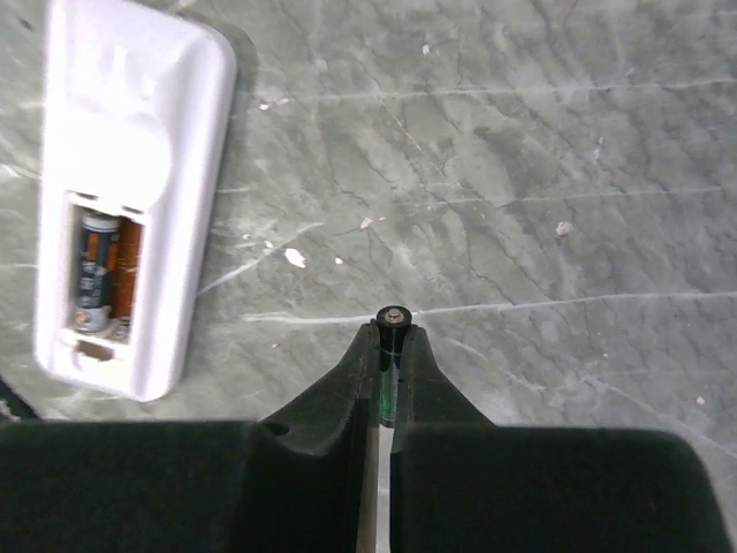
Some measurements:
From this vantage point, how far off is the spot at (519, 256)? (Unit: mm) Roughly 174 millimetres
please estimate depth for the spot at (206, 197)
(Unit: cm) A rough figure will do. Roughly 16 centimetres
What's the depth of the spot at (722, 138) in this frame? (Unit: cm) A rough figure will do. Roughly 15 centimetres
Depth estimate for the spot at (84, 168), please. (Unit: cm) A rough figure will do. Roughly 15 centimetres
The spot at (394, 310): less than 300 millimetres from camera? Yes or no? Yes
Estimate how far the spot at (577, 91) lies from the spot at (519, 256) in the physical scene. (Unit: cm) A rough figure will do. Roughly 6 centimetres
